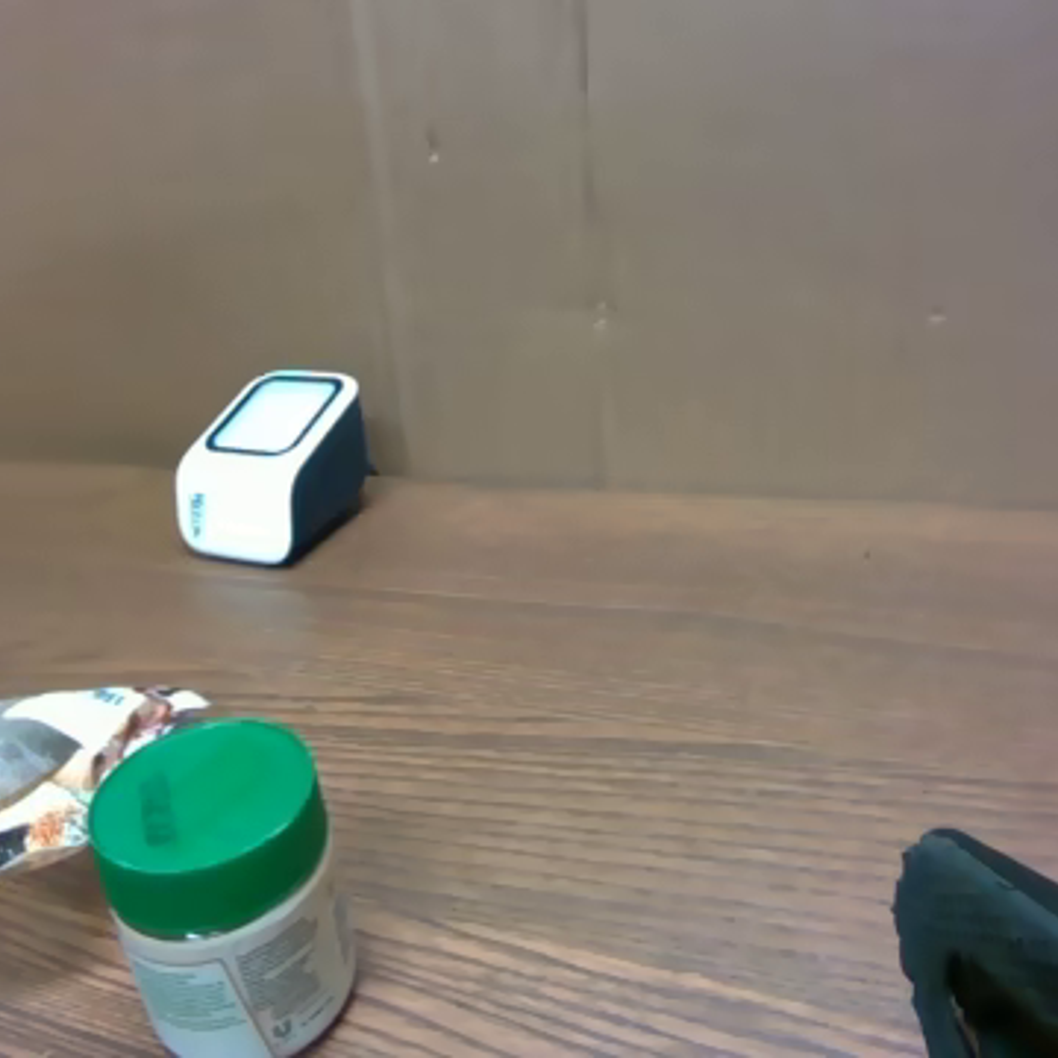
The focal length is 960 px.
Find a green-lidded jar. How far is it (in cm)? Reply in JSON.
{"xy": [207, 818], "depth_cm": 26.4}
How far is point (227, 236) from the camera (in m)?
0.69
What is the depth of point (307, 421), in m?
0.61
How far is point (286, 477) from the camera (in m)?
0.57
